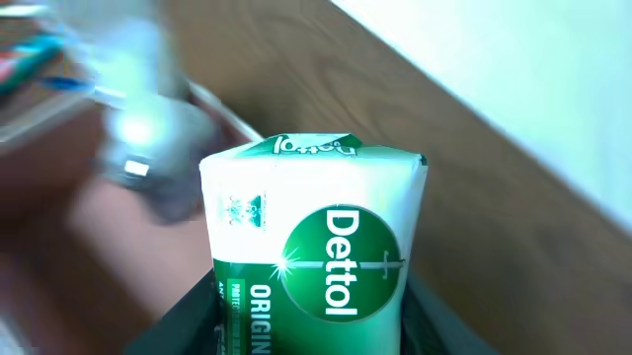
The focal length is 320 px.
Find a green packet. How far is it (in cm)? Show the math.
Location: (312, 195)
Edges: (210, 244), (411, 244)
Span in pixels = 411 - 210 = 201 px
Physical span ≈ 4.6 cm
Depth = focal length · physical span / span in pixels = 320 · 4.6 / 201 = 7.3 cm
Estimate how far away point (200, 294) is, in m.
0.074
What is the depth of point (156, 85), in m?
0.206
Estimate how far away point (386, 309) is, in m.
0.072
